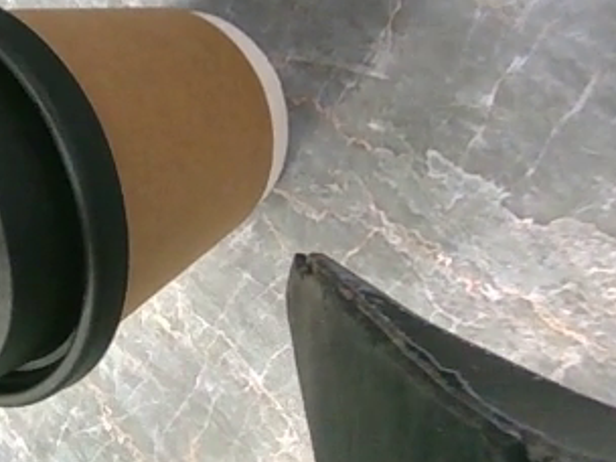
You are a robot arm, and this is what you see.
Estimate the camera's range to pixel (323, 282). Answer in millimetres.
Answer:
134 mm
Which is closest to the camera between pixel (238, 298) and pixel (463, 252)?
Answer:
pixel (463, 252)
Do you think pixel (487, 335) or pixel (35, 1) is closer to the camera?
Answer:
pixel (487, 335)
distance from camera to pixel (309, 175) (millimetres)?
Answer:
237 mm
Please report the distance between the lens and pixel (556, 321). Answer in millimetres.
Answer:
218 mm
Say how far pixel (323, 282) is from pixel (487, 335). Answer in millimetres.
Answer:
102 mm
How far are pixel (463, 252) and pixel (309, 175) from each other (millimetres)?
Answer:
43 mm
